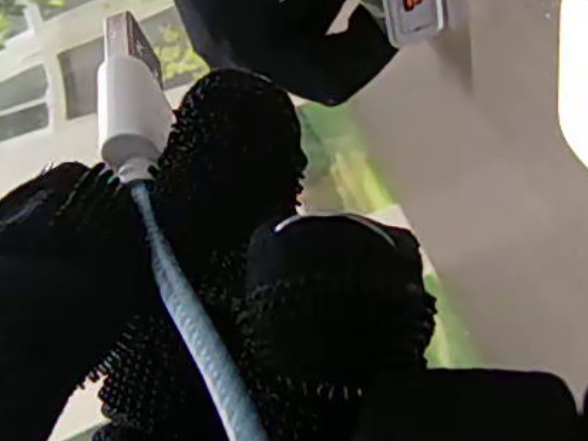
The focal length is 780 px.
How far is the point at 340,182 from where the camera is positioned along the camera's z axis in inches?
28.47

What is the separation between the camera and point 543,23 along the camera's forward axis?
0.849ft

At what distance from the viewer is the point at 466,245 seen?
491 millimetres

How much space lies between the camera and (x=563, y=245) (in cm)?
32.1

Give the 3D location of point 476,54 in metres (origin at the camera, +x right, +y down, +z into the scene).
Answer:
(0.080, -0.072, 0.338)

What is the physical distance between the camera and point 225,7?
0.363m

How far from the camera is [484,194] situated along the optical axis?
0.410 meters

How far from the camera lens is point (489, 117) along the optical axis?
35.2cm

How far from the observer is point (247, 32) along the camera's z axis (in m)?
0.369

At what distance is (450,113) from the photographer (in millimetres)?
417
